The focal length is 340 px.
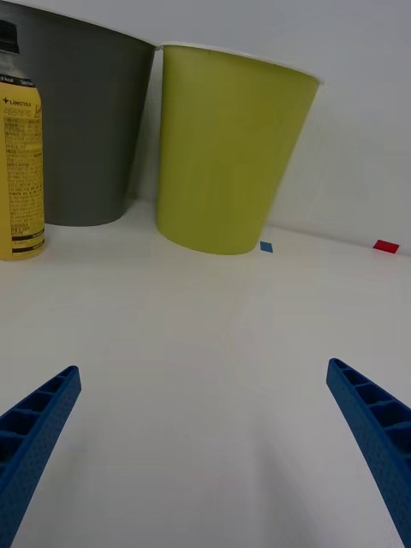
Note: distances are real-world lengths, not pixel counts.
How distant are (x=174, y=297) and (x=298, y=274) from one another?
19.3 centimetres

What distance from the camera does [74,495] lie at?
0.545ft

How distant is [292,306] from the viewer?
0.373 m

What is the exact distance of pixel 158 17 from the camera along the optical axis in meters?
0.468

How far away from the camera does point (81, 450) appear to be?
0.186 metres

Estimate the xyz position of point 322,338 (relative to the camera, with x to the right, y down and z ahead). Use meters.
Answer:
(0.117, 0.063, 0.331)

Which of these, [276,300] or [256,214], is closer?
[276,300]

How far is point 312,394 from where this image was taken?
26.1 cm

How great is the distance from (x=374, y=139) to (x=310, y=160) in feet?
0.338

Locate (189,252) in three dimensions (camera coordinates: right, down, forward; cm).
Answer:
(-1.9, -3.0, 44.5)

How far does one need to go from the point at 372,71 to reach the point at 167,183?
350 mm

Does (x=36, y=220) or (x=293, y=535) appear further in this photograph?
(x=36, y=220)

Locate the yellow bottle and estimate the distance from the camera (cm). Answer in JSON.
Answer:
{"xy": [18, 153], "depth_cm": 29.3}

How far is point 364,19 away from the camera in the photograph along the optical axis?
18.04 inches

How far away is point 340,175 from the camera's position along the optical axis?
1.862ft

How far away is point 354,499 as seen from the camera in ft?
0.632

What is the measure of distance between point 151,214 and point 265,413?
385mm

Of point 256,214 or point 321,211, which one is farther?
point 321,211
